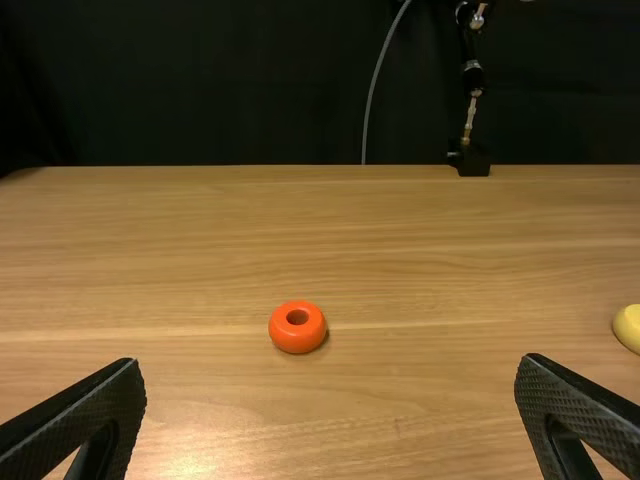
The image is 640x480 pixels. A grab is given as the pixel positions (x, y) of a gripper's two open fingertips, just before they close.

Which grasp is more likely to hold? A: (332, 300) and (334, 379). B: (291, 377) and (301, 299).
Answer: B

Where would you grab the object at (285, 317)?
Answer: [[255, 335], [338, 332]]

